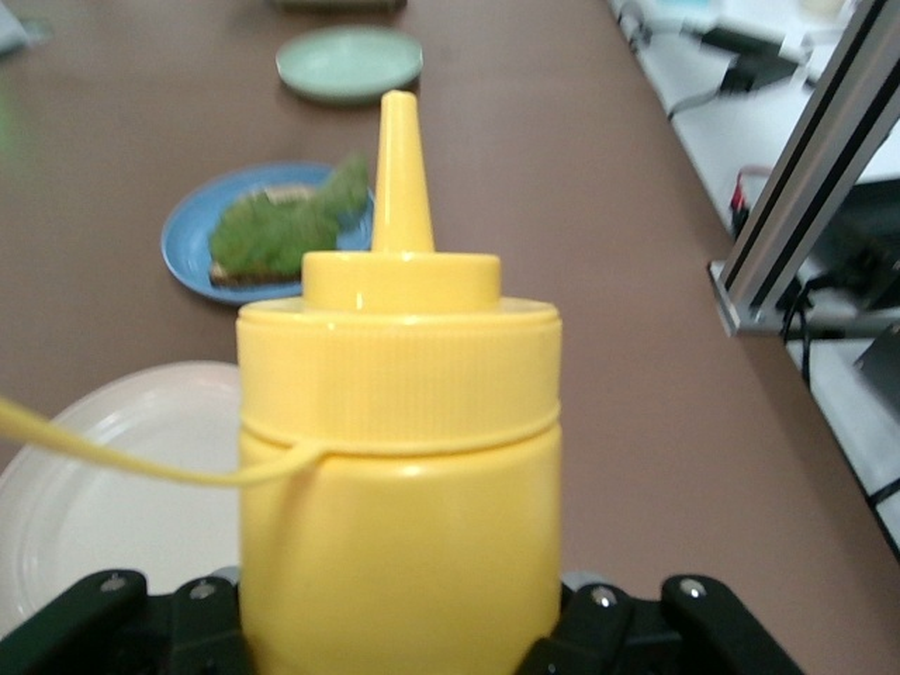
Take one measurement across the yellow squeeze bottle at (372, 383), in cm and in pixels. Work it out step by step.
Actual size: about 4.9 cm
Edges: (242, 383), (557, 383)
Apparent size = 557 - 242 = 315 px
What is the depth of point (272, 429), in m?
0.079
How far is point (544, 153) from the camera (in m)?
0.636
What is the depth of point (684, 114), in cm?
71.0
